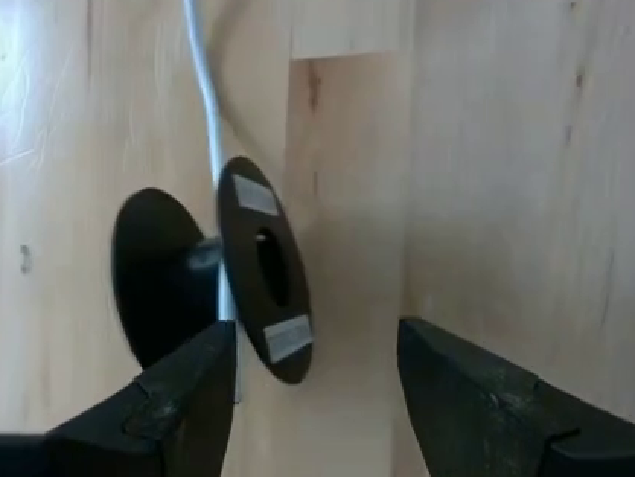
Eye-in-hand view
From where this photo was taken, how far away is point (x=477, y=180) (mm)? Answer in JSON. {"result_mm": 167}
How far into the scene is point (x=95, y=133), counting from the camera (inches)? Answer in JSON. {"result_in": 7.8}
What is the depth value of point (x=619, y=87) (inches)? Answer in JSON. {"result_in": 6.3}
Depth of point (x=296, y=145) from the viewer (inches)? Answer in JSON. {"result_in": 7.1}
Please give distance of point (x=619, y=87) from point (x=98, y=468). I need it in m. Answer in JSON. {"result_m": 0.175}
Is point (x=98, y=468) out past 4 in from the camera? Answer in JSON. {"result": false}
